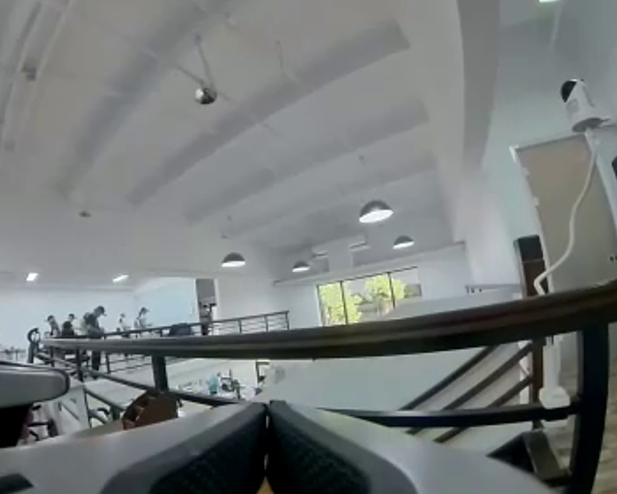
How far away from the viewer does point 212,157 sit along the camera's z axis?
4.123 meters

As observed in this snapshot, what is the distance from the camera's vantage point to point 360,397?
194.5 cm

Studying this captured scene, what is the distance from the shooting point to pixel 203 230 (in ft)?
19.617

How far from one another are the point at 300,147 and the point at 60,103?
341.9cm

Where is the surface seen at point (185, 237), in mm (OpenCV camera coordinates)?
(-2778, -259, 5700)

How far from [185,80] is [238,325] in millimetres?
4604

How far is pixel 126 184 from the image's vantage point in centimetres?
420.3

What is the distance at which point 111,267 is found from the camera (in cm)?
476.0

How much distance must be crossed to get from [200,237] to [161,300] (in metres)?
1.741

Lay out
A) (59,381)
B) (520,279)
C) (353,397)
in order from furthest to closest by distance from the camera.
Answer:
(353,397)
(520,279)
(59,381)

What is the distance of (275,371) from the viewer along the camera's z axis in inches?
300.91

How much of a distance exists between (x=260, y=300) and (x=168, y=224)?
2742 millimetres

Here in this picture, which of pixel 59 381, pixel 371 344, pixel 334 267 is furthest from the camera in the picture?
pixel 334 267

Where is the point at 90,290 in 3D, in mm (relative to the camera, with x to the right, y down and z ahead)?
(-5205, 945, 5121)

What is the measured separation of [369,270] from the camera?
587.2 cm

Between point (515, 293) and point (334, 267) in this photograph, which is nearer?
point (515, 293)

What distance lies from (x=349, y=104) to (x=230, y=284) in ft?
13.840

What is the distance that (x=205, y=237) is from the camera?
19.525ft

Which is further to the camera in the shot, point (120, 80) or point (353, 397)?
point (120, 80)

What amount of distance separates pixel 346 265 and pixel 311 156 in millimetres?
2622

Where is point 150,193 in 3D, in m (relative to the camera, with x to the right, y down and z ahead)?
(-2.918, -1.068, 4.473)

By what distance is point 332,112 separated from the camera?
11.813 feet

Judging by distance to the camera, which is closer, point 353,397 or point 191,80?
point 353,397
